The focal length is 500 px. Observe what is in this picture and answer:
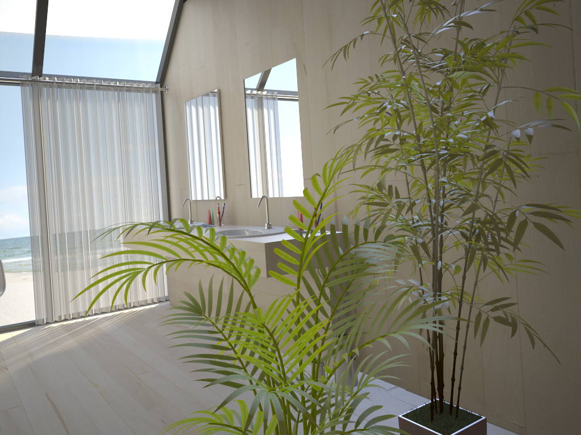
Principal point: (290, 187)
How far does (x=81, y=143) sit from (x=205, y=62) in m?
1.31

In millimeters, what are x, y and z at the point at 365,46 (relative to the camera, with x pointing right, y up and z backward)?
(388, 736, -2611)

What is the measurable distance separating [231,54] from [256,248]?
179 centimetres

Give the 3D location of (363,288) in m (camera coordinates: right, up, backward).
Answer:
(0.40, -0.55, -2.72)

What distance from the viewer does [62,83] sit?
4.30 meters

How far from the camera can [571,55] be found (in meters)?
1.77

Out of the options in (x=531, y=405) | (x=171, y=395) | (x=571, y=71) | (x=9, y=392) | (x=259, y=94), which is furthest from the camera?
(x=259, y=94)

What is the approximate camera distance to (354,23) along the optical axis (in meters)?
2.67

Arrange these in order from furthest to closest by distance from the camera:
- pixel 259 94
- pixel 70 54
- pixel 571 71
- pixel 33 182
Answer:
pixel 70 54 → pixel 33 182 → pixel 259 94 → pixel 571 71

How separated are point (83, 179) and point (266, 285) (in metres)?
2.09

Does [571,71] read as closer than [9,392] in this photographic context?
Yes

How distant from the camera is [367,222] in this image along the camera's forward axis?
1.45 meters

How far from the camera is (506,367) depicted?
2.05m

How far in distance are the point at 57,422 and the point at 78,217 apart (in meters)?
2.28

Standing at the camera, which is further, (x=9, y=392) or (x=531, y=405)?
(x=9, y=392)

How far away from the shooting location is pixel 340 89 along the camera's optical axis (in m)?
2.79

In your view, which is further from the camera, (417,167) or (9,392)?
(9,392)

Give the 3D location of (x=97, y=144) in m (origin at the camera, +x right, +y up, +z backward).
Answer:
(-1.72, 0.38, -4.46)

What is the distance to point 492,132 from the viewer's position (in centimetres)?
204

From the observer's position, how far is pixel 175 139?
474 centimetres

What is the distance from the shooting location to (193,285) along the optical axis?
426 centimetres

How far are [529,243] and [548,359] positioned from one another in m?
0.44

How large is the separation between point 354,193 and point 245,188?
1184mm
